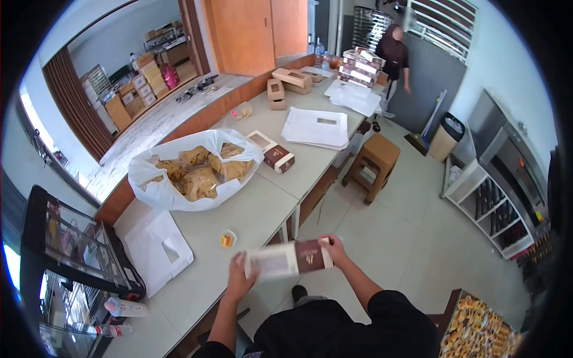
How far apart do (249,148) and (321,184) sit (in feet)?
3.920

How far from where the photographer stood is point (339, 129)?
1059mm

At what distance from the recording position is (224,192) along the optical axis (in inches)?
25.35

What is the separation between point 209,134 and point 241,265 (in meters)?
0.604

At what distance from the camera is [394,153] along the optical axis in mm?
1355

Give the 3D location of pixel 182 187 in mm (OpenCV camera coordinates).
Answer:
(-481, -23, 794)

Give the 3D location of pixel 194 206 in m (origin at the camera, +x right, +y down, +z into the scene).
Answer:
(-0.333, 0.052, 0.642)

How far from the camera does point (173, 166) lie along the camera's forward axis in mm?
762

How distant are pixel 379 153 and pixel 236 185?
1175 millimetres

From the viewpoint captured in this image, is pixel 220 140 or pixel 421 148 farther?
pixel 421 148

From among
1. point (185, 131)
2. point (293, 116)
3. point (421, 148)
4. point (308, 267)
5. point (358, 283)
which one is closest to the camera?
point (358, 283)

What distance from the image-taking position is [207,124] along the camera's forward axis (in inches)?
42.88

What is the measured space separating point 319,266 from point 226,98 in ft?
3.860

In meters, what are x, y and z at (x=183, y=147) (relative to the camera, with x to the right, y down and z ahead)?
(-0.439, -0.201, 0.718)

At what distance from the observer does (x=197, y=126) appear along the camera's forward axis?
3.351 feet

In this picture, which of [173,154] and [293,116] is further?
[293,116]

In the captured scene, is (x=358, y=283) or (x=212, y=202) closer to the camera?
(x=358, y=283)

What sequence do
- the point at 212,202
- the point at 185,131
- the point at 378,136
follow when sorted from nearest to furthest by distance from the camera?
1. the point at 212,202
2. the point at 185,131
3. the point at 378,136

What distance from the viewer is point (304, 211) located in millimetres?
1750

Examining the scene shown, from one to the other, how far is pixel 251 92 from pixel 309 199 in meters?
1.115

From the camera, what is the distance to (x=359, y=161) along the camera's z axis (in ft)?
4.949

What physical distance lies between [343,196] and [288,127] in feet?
3.446

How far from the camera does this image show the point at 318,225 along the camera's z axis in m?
1.636
